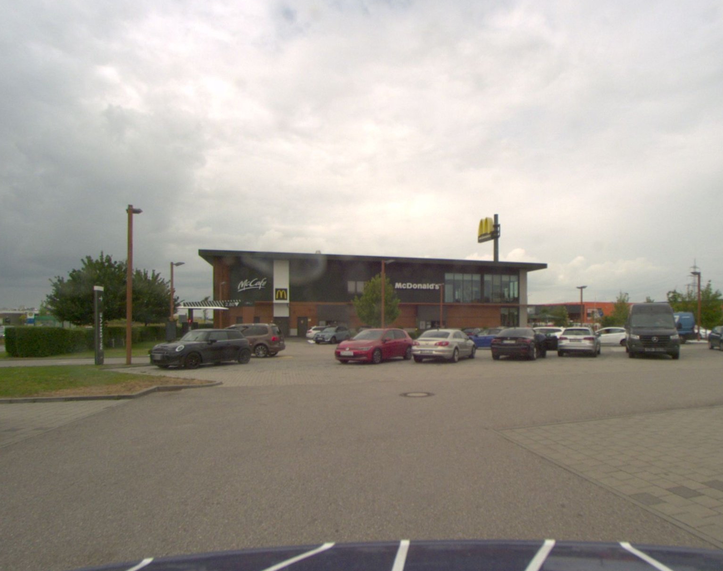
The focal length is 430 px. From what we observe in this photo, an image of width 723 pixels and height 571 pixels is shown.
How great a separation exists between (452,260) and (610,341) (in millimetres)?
23365

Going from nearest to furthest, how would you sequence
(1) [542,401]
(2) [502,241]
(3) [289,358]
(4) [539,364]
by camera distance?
(1) [542,401] → (4) [539,364] → (3) [289,358] → (2) [502,241]

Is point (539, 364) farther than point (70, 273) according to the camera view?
No

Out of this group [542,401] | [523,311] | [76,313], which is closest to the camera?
[542,401]

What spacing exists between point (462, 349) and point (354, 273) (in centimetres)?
3356

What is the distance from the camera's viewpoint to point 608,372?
1316cm

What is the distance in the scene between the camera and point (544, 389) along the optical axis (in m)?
9.56

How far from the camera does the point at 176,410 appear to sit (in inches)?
344

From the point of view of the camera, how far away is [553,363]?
16544mm

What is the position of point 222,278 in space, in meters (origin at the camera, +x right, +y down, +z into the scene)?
(-14.58, -0.56, 48.16)

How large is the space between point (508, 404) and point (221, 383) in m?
8.18

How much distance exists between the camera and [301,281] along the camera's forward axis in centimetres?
4958

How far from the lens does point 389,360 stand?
19.7m

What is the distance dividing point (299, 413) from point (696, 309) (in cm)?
4081

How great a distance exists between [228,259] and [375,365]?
35359 millimetres

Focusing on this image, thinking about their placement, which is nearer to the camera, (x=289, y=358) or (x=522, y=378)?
(x=522, y=378)

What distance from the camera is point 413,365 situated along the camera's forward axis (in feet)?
53.6

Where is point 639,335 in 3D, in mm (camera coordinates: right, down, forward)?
(12253, 2171, 17514)

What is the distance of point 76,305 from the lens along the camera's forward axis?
30.5 metres

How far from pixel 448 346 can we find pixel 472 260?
120 feet

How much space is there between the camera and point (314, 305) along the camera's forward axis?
163 feet

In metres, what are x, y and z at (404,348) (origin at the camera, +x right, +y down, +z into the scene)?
(1.94, 2.75, 18.54)

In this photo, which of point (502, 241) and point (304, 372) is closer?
point (304, 372)
